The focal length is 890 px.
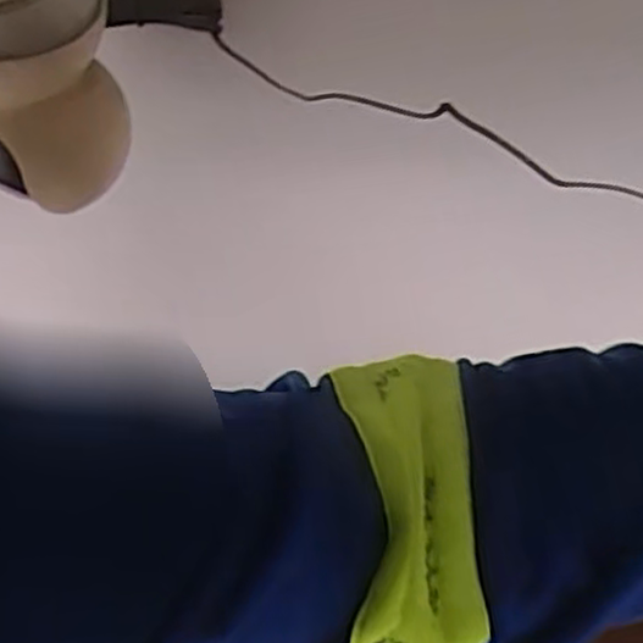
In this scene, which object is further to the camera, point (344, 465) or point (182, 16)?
point (182, 16)

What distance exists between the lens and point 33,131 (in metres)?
0.37

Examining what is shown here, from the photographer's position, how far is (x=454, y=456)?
28.9 centimetres

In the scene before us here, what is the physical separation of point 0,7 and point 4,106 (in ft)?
0.14

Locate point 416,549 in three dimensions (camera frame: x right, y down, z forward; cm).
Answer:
(2.8, 6.7, 27.0)

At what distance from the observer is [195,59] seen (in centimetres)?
42.9

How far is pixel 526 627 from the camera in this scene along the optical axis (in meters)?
0.28

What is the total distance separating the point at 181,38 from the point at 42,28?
0.10 meters

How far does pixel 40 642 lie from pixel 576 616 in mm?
157

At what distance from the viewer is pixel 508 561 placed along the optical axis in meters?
0.28

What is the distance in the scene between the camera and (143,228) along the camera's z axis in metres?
0.54

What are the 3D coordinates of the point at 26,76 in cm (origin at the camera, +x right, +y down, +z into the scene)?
(-11.6, -9.6, 34.2)

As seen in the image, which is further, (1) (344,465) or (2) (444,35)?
(2) (444,35)

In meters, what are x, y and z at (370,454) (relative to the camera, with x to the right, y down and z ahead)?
(0.015, 0.040, 0.278)

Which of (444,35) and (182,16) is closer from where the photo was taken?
(182,16)

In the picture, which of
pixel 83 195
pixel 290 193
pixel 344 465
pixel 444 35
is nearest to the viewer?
pixel 344 465

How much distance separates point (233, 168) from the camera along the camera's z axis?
509 mm

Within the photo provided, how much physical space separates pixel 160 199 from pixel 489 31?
0.21 metres

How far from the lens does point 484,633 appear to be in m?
0.28

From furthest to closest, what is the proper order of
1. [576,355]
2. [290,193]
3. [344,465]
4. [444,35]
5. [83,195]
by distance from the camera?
[290,193]
[444,35]
[83,195]
[576,355]
[344,465]

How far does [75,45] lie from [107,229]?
213mm

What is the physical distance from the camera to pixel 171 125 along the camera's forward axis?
48.8cm

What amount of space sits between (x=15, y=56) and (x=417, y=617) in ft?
0.80
